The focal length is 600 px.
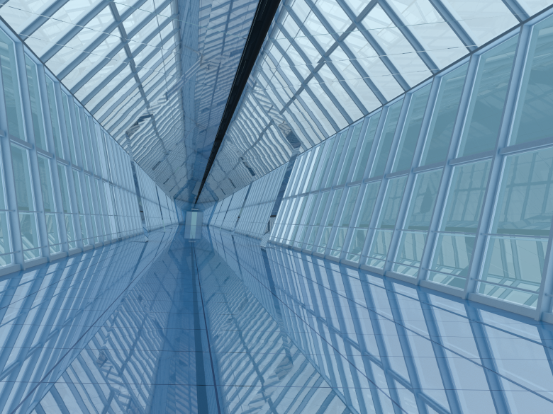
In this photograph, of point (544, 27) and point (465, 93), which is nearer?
point (465, 93)

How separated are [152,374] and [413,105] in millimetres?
32240

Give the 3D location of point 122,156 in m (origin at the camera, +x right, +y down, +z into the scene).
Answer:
(-6.34, -2.07, 25.18)

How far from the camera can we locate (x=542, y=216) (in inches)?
1438

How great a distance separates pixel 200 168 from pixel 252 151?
7.58 meters

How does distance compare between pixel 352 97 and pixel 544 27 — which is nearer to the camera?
pixel 352 97

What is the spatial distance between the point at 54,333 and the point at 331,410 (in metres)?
2.72

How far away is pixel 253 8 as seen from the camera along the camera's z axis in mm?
7356

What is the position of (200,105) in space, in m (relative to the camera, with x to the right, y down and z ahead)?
(-1.90, -2.49, 15.00)

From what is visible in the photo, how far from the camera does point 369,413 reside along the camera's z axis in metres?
3.65

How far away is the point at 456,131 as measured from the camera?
39.0ft

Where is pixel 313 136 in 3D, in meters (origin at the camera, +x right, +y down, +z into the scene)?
(1.44, -2.73, 23.88)

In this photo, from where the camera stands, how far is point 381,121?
17907mm

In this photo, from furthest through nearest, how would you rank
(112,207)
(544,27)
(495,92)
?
(544,27) > (495,92) > (112,207)

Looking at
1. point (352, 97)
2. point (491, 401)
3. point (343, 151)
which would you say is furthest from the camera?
point (343, 151)

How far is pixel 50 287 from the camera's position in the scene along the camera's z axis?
853cm

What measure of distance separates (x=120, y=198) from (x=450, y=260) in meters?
16.2

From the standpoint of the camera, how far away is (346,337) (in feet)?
19.4

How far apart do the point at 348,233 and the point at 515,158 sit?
22.3 meters

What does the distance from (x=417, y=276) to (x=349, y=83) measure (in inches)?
171

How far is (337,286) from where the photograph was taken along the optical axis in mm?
10624

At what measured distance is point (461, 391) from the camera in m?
4.22

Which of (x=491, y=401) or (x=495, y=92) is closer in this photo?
(x=491, y=401)
